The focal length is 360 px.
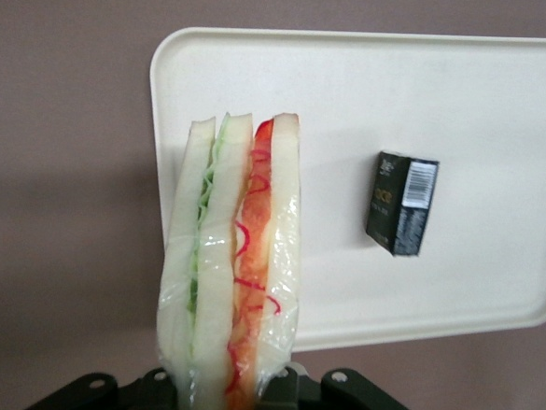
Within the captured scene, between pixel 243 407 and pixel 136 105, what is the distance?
23.6 centimetres

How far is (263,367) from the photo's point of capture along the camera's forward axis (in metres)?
0.106

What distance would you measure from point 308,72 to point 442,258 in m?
0.210

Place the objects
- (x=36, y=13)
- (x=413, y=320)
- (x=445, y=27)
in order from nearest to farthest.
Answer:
1. (x=36, y=13)
2. (x=445, y=27)
3. (x=413, y=320)

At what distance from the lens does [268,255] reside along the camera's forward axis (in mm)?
118

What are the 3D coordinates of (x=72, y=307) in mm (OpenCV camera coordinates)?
(-167, 85, 301)

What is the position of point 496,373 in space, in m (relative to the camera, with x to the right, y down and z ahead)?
(0.238, 0.179, 0.379)

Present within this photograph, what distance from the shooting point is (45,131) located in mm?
268

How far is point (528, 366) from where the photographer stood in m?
0.383

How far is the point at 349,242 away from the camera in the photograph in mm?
320

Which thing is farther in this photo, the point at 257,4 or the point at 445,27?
the point at 445,27

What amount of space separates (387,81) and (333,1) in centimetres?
7.5

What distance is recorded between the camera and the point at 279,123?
14.4 cm

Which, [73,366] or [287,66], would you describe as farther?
[73,366]

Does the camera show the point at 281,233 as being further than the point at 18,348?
No

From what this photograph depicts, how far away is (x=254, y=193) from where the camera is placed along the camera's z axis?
126 millimetres

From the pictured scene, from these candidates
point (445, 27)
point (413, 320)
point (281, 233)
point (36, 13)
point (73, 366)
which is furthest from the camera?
point (413, 320)

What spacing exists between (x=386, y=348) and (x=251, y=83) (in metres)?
0.278

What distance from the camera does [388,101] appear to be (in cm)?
29.6

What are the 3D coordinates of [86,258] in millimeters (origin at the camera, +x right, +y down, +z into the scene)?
(-151, 43, 293)

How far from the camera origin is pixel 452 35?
29.2cm

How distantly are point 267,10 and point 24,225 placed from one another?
0.248 metres

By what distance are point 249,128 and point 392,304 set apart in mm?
261
